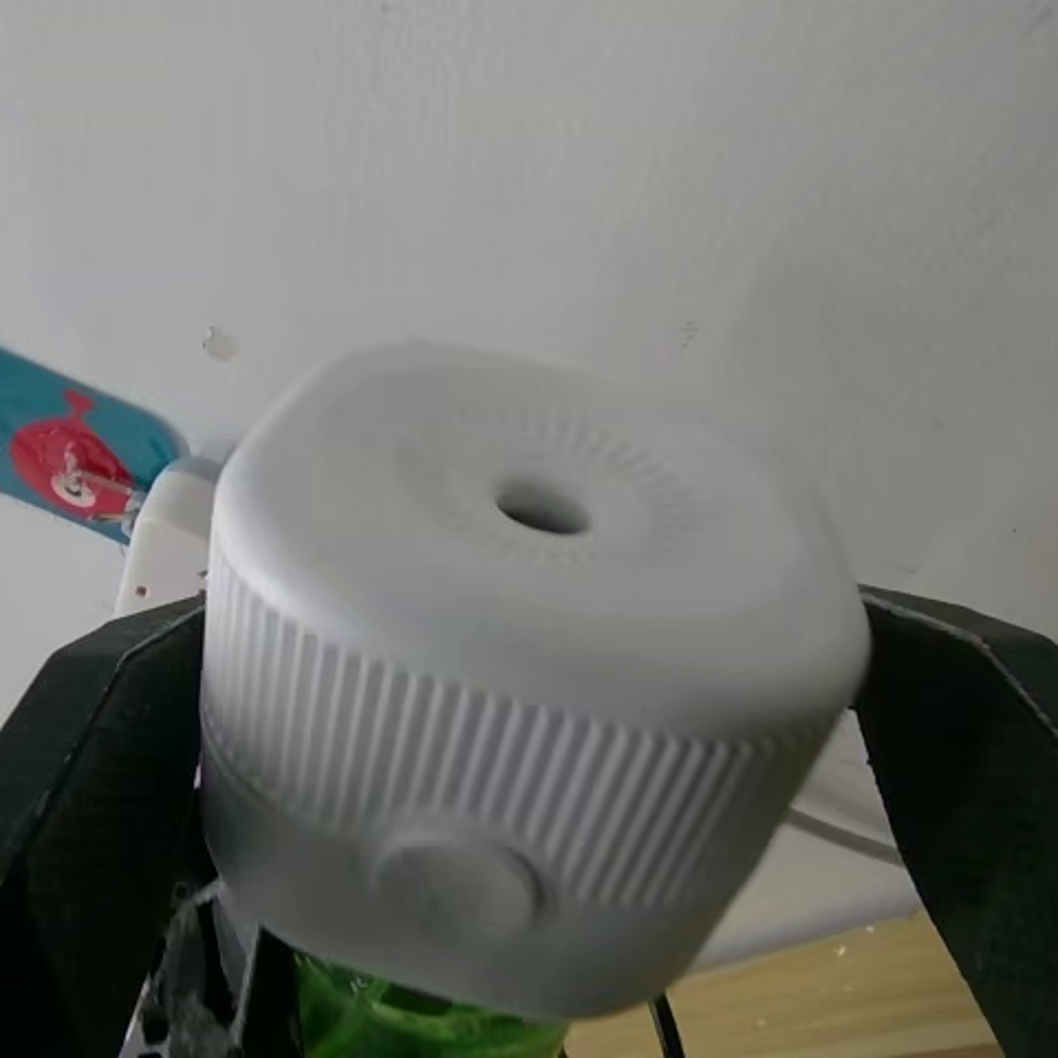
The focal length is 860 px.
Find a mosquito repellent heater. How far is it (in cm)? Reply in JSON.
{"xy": [532, 666], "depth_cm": 6.4}
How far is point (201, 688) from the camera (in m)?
0.08
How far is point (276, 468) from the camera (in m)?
0.07
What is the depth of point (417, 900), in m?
0.07
